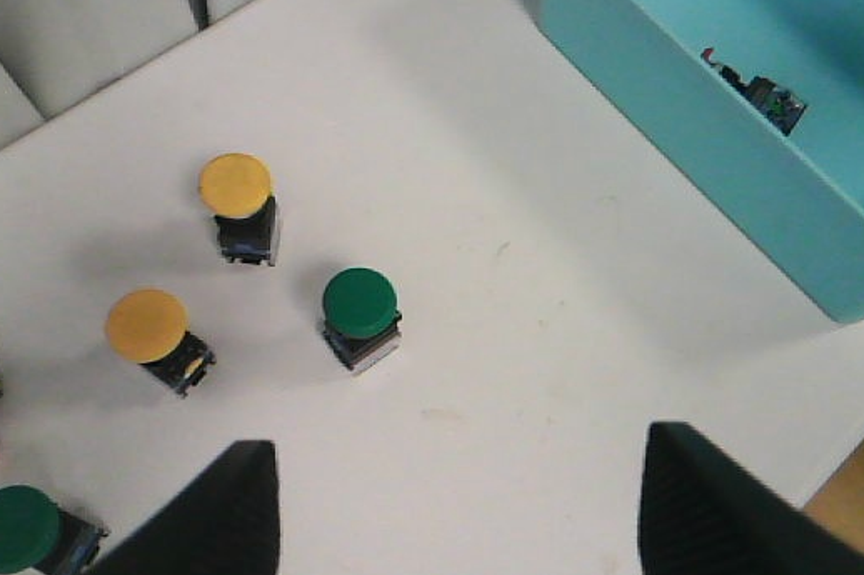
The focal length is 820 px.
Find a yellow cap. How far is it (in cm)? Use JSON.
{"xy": [234, 182], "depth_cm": 44.7}
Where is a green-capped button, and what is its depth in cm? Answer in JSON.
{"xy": [14, 527], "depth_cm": 37.6}
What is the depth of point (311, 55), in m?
0.568
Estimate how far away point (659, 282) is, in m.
0.531
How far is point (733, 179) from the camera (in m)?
0.513
